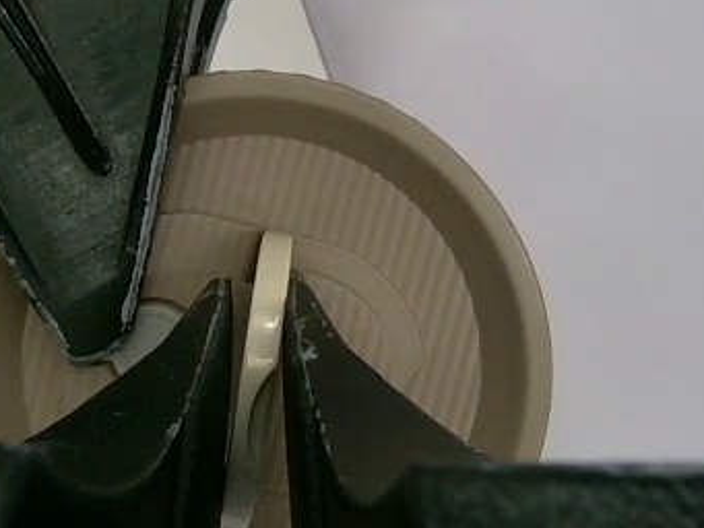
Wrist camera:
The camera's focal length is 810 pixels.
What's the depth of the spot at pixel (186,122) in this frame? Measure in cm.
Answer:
14.8 cm.
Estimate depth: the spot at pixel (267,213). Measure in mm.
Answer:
153 mm.
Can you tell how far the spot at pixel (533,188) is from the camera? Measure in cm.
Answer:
Approximately 65.8 cm.
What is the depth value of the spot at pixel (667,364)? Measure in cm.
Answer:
60.4 cm, roughly.
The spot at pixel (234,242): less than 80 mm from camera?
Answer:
No
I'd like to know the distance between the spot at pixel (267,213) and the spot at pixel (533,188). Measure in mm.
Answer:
Straight line: 531 mm.
